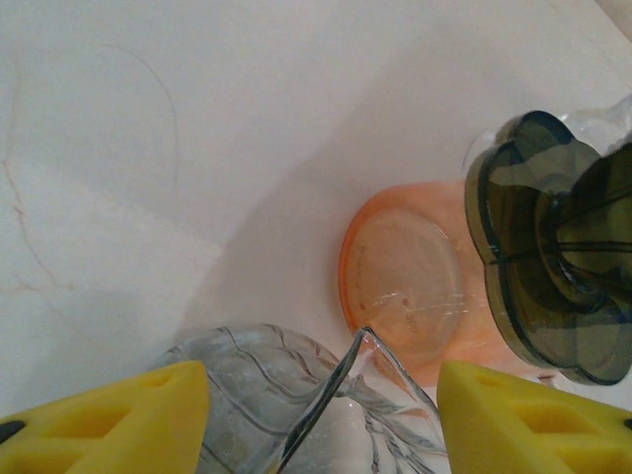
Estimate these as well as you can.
Looking down from my wrist, is the dark green dripper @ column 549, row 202 off to my left? (yes/no) no
What is the forward (approach-axis) distance from the jaw tips to the dark green dripper? 0.053 m
wrist view, fingers at the dark green dripper, up or down? up
